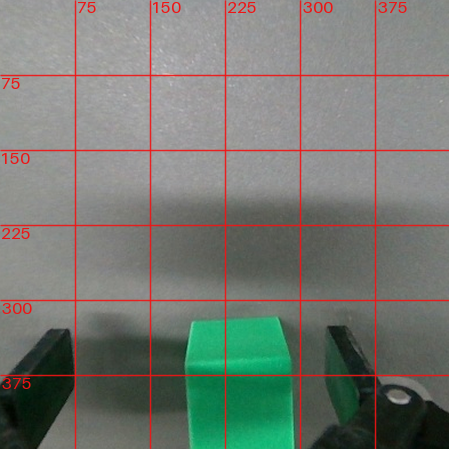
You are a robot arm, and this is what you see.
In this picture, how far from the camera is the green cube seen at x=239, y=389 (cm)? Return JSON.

{"estimate_cm": 14.3}

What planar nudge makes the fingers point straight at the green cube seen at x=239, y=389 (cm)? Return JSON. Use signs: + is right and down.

{"right_cm": 1.4, "down_cm": 0.1}

